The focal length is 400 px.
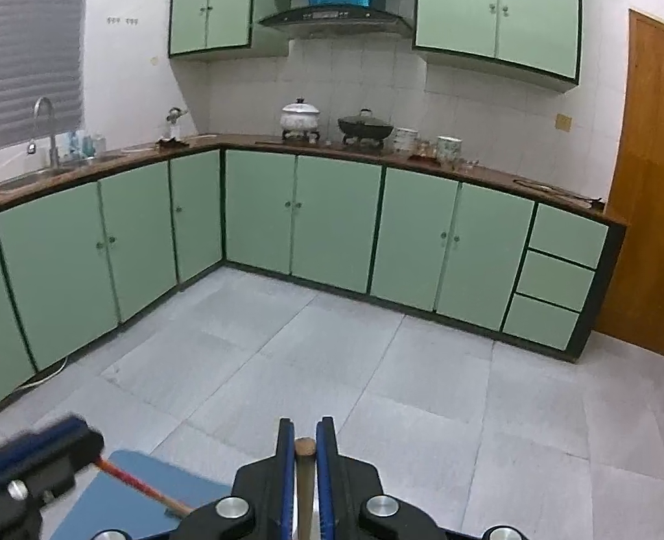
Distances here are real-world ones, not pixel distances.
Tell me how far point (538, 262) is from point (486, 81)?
1.077 m

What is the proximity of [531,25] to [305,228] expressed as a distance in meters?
1.586

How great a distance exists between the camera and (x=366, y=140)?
7.007 ft

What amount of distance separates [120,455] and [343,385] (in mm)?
1076

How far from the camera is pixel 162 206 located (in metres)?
1.820

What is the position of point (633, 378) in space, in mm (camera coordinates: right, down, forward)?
(1718, 522, 1708)

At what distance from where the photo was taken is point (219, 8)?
1936 millimetres

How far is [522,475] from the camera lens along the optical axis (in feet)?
3.721

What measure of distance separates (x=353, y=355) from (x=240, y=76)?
2.063m

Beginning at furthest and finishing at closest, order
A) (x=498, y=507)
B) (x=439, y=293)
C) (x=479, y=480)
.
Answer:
(x=439, y=293), (x=479, y=480), (x=498, y=507)

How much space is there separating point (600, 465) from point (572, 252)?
3.090ft

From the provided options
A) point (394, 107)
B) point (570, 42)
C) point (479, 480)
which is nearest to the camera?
point (479, 480)

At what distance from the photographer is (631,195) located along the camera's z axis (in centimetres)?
182.9

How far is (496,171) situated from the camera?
2.042m

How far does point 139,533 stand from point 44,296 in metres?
1.236

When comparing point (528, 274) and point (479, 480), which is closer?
point (479, 480)

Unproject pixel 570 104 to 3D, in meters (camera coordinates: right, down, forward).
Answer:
(1.349, -0.983, 1.825)

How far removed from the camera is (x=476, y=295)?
1.894 meters

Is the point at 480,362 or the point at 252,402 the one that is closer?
the point at 252,402

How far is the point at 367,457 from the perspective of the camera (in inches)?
46.87

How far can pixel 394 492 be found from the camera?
1066 mm

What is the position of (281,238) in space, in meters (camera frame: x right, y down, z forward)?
(-0.279, -0.179, 2.227)

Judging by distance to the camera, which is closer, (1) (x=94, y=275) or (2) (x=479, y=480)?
(2) (x=479, y=480)
